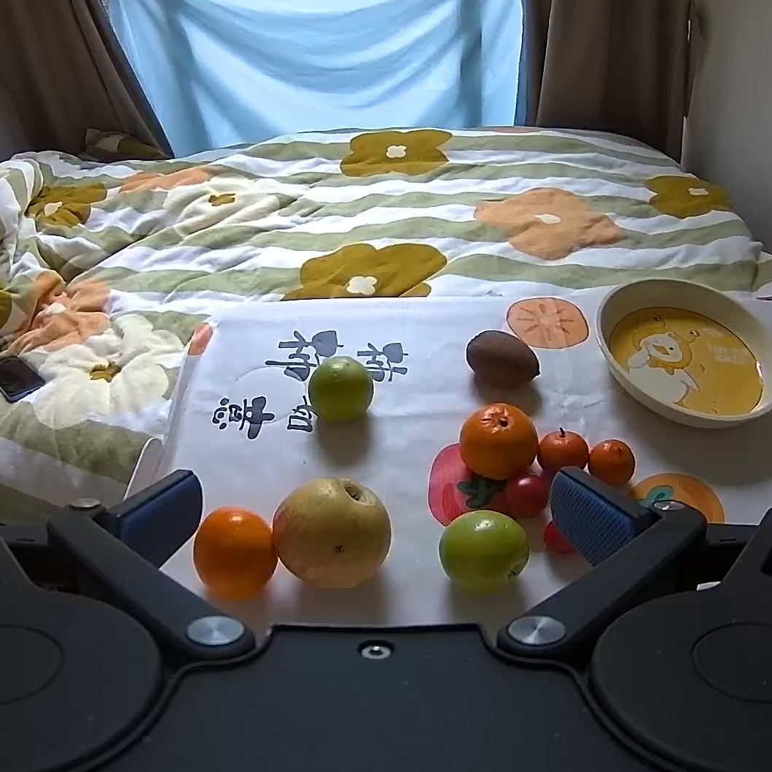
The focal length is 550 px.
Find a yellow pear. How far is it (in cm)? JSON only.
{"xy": [331, 531], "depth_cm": 29.8}
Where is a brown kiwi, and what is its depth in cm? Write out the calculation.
Position in the image: (501, 357)
Endpoints: (466, 348), (540, 369)
Size in pixels = sqrt((540 - 466)^2 + (369 - 348)^2) = 77 px
Real size: about 6.6 cm
Distance = focal length * real size / size in pixels = 550 * 6.6 / 77 = 47.1 cm
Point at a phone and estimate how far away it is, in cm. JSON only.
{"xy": [14, 376], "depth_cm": 79.5}
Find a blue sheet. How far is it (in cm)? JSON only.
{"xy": [319, 40], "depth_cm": 149.3}
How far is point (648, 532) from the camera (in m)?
0.087
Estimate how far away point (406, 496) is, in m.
0.387
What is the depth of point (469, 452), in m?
0.380
